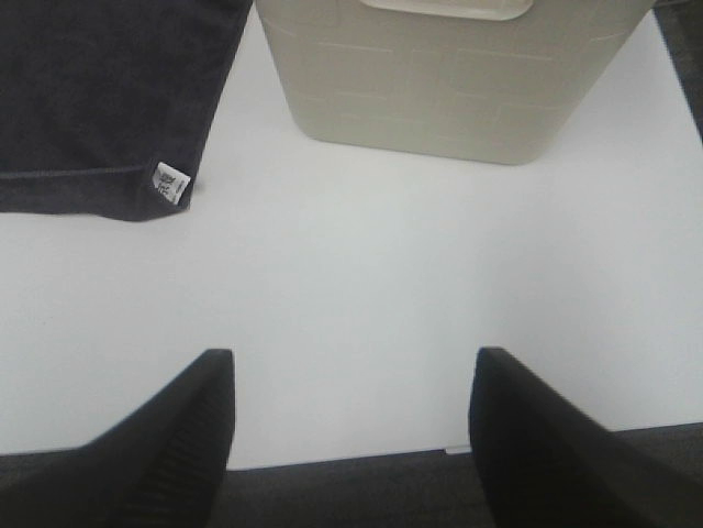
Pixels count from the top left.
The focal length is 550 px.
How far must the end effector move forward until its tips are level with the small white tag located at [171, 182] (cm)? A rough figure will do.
About 32 centimeters.
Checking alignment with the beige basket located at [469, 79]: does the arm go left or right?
Right.
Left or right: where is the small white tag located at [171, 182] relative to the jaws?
Left.
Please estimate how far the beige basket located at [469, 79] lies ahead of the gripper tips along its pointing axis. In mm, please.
About 255 millimeters.
